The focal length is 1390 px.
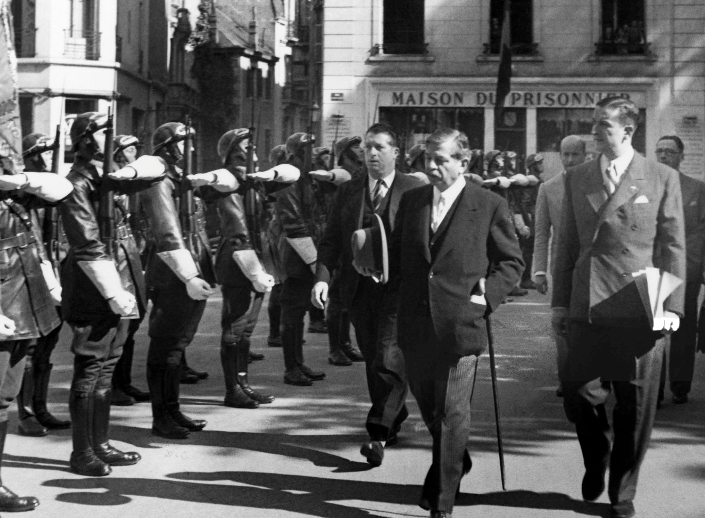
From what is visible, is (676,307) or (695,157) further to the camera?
(695,157)

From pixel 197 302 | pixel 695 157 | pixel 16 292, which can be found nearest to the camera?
pixel 16 292

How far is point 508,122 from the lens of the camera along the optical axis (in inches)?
1251

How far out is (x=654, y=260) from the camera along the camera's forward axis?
267 inches

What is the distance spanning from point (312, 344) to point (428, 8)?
64.5 feet

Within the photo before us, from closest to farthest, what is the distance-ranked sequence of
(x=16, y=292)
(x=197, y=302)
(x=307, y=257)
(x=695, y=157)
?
(x=16, y=292) < (x=197, y=302) < (x=307, y=257) < (x=695, y=157)

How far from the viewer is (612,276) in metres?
6.70

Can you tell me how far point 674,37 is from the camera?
3139 cm

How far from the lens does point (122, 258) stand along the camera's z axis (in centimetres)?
762

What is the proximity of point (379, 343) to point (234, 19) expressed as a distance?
41.8 metres

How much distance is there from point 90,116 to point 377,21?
24785 millimetres

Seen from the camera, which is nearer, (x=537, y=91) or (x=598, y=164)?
(x=598, y=164)

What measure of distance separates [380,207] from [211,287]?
1304 millimetres

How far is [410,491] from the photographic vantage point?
709 centimetres

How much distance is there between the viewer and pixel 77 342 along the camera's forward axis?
7.43 metres

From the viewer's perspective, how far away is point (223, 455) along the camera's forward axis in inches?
315

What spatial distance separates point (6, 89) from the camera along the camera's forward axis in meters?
6.32

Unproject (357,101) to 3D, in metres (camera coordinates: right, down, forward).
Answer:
(0.12, -3.61, 31.85)

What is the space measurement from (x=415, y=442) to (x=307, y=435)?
69cm

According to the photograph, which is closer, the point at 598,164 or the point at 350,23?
the point at 598,164

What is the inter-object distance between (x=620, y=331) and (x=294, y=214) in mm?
4916

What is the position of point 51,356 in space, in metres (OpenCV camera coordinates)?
(-2.33, 0.75, 10.70)

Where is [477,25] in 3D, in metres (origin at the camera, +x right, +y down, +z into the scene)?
(2.85, -5.33, 31.67)
